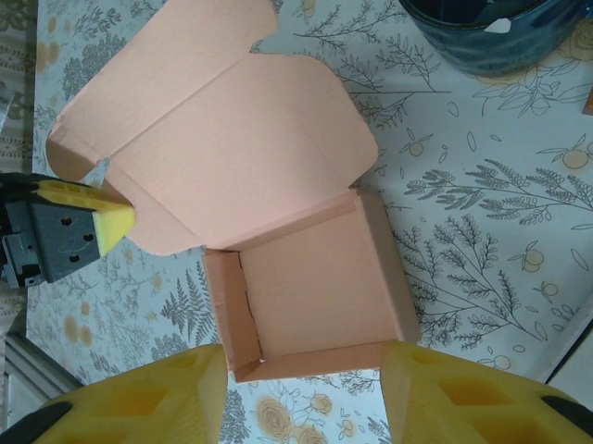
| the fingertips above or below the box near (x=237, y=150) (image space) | below |
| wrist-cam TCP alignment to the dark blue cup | 3 in to the right, then 3 in up |
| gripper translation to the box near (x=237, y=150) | 2 in to the left, then 1 in up, then 6 in forward |
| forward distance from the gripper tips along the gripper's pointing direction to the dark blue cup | 4 in |
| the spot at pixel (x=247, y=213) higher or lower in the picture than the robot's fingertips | higher |
